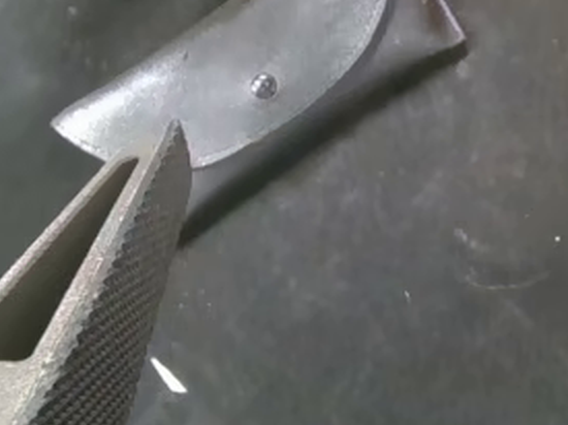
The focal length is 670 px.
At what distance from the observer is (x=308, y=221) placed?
11.09 inches

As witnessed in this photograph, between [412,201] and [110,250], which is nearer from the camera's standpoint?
[110,250]

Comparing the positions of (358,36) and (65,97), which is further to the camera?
(65,97)

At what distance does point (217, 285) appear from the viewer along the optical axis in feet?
0.946

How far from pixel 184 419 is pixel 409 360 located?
9.4cm

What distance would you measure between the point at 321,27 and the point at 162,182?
0.154 metres

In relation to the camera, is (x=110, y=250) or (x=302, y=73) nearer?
(x=110, y=250)

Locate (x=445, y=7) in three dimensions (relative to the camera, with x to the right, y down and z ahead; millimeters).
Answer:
(70, -89, 281)

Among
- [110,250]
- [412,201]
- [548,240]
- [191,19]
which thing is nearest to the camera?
[110,250]

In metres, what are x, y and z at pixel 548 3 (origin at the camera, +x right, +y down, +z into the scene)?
(0.112, -0.089, 0.268)

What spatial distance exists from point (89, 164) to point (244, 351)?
12.2 centimetres

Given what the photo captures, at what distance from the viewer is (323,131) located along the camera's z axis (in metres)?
0.289

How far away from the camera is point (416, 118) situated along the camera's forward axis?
0.277 meters

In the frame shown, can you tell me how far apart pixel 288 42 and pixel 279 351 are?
0.401 ft

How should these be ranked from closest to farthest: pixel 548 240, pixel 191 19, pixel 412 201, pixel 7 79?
1. pixel 548 240
2. pixel 412 201
3. pixel 191 19
4. pixel 7 79

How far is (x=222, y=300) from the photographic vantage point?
286 mm

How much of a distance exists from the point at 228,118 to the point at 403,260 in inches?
3.54

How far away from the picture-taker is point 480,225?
0.847 feet

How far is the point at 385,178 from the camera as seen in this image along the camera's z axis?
275mm

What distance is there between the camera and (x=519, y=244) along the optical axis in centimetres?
25.1

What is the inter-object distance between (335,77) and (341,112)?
26 millimetres

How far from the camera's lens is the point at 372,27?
10.09 inches

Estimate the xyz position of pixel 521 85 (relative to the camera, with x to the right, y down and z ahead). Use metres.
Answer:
(0.098, -0.052, 0.264)
